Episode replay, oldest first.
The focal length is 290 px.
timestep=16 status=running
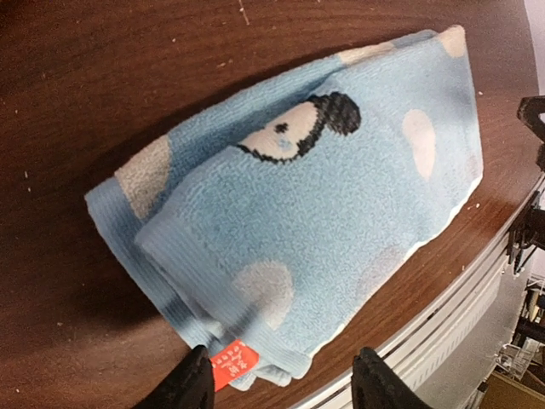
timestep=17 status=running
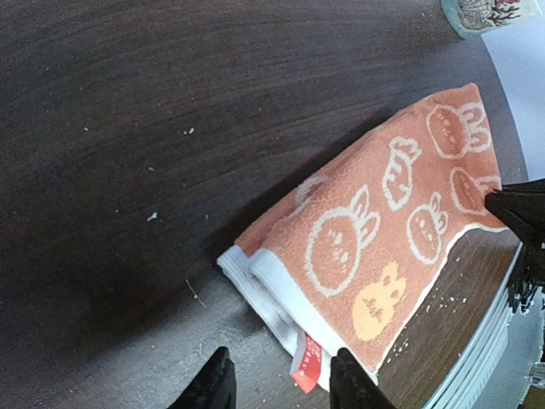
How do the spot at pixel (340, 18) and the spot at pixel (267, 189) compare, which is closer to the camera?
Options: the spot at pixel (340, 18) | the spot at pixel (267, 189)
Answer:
the spot at pixel (267, 189)
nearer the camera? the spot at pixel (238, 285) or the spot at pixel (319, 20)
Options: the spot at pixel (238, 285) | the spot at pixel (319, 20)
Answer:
the spot at pixel (238, 285)
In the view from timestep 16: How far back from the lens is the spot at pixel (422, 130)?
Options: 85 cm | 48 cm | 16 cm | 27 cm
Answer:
16 cm
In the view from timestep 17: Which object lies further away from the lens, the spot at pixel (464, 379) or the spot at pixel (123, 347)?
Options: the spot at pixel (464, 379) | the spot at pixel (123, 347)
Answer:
the spot at pixel (464, 379)
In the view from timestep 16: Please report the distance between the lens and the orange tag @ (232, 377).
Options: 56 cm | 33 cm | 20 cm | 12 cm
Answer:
12 cm
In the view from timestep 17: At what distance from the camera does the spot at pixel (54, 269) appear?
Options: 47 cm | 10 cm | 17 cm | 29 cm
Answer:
10 cm
